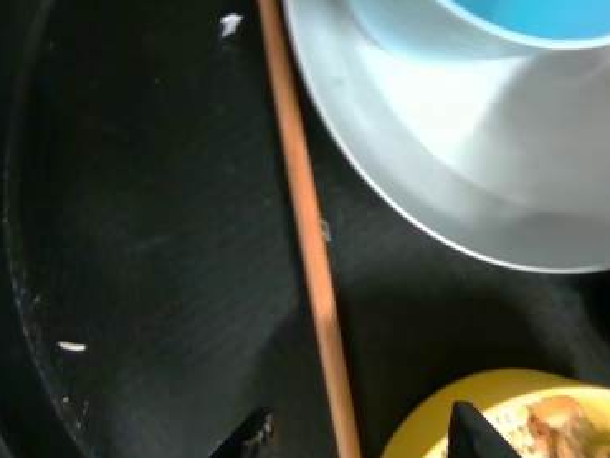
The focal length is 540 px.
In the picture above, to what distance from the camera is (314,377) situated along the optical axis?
190 millimetres

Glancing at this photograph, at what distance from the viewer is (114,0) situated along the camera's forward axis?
170 mm

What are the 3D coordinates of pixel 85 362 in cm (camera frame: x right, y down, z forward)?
(-7.1, 4.4, 18.4)

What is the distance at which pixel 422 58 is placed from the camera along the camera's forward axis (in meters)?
0.175

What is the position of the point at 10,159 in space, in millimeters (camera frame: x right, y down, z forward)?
(-88, -21, 174)

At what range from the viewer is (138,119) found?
0.575 feet

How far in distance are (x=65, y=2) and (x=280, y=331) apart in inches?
4.78

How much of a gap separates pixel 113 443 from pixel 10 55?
0.127m

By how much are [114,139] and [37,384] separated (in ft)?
0.272

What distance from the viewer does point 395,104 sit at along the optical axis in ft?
0.577

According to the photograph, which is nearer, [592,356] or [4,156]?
[4,156]

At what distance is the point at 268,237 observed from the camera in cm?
18.3

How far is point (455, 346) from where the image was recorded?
0.192 metres

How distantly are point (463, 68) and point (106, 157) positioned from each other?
0.119 meters

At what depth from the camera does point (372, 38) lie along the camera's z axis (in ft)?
0.562

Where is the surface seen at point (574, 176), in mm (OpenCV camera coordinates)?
(97, -19, 184)

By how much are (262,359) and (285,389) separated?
14 mm

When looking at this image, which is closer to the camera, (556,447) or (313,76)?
(313,76)

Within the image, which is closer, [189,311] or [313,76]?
[313,76]

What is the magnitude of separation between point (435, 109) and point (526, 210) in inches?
1.92

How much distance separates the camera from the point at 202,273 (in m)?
0.183
